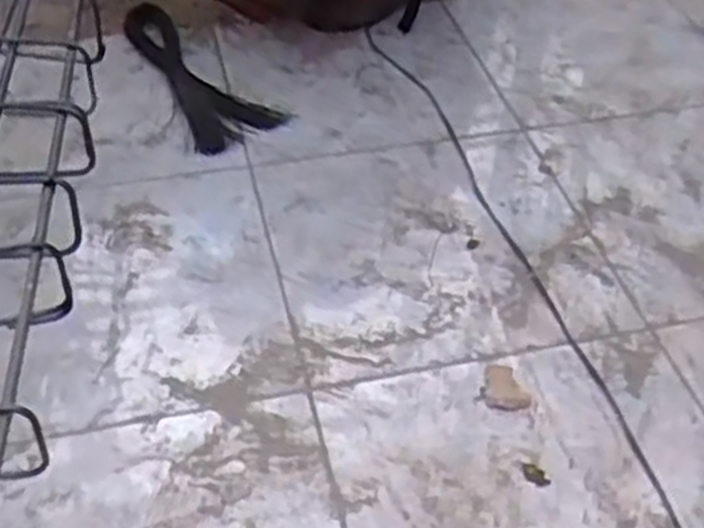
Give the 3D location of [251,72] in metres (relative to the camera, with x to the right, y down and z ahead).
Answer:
(-0.159, -0.302, 1.474)

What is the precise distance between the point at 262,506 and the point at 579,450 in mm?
325

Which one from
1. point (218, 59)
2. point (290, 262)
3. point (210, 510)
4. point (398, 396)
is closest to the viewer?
point (210, 510)

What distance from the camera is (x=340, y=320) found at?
3.560 feet

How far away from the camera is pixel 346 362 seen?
1.036 metres

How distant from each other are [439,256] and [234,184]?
1.003 feet

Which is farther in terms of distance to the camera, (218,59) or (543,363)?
(218,59)

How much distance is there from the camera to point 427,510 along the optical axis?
0.907 metres

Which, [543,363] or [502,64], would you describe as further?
[502,64]

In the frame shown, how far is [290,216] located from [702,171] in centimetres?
57.2

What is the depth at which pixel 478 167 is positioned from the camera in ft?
4.252

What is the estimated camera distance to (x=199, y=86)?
1428 mm

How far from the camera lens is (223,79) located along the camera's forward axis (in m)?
1.453

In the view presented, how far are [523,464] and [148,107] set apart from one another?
767 millimetres

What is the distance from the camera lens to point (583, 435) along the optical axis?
0.972 meters

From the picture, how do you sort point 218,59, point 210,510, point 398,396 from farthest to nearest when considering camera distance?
point 218,59 → point 398,396 → point 210,510

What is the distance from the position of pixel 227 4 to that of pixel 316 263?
0.660m

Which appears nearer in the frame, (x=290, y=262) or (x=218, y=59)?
(x=290, y=262)

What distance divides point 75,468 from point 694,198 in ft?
2.794

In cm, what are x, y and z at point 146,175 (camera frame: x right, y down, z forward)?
(-28.0, -12.1, 127.6)

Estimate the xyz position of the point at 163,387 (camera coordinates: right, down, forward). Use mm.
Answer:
(-203, 132, 1014)

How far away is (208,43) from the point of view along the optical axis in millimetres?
1513

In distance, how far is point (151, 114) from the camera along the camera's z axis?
1.363m
